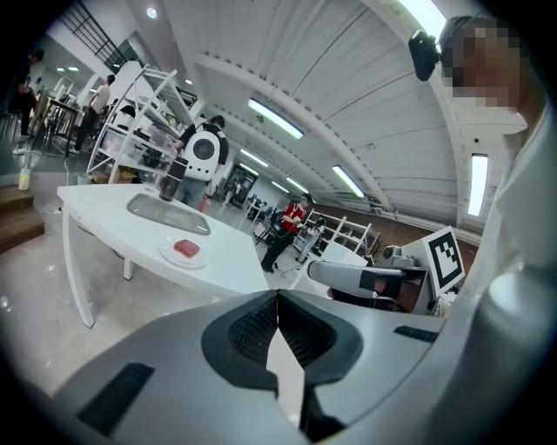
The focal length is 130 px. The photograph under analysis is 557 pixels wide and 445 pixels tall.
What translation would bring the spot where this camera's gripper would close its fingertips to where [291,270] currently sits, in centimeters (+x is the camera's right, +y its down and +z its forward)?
(29.7, 103.4, 281.4)

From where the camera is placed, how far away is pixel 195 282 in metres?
0.29

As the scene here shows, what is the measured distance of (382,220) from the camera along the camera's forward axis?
3.31 meters

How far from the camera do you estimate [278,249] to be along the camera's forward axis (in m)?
2.36

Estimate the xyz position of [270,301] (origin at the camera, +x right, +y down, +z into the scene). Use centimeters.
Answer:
(-0.6, 5.8, 8.9)

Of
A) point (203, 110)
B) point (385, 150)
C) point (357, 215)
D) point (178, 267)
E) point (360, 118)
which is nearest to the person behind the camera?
point (178, 267)

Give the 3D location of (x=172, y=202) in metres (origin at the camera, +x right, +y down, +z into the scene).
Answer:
(-0.605, -0.120, 0.638)

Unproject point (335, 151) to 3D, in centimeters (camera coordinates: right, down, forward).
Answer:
(125.4, -157.2, 252.9)

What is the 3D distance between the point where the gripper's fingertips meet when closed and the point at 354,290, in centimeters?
7.9

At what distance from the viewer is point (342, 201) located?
4.42m

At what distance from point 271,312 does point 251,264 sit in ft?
1.50

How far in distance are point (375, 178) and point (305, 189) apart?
255.2cm

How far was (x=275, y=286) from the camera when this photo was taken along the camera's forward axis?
79.31 inches

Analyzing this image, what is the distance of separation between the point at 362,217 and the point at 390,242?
4.111 ft

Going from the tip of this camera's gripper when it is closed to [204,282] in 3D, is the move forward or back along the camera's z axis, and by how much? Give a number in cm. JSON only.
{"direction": "forward", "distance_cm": 18.5}

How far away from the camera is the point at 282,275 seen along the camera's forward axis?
8.208 ft

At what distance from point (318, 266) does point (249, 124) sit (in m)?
4.44

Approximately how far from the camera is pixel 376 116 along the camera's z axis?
4.248 ft

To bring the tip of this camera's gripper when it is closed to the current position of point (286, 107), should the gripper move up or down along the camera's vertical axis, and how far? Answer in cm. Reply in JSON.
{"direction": "up", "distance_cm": 207.3}

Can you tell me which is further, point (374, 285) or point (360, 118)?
point (360, 118)

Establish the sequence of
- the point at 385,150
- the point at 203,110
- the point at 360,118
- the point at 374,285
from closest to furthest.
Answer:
the point at 374,285, the point at 360,118, the point at 385,150, the point at 203,110

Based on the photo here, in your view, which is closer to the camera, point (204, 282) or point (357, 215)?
point (204, 282)

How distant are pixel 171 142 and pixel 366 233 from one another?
4843 millimetres

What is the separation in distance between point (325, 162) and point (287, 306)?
3861 millimetres

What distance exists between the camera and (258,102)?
1830 mm

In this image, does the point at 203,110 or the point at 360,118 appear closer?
the point at 360,118

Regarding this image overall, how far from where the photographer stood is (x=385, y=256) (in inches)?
6.33
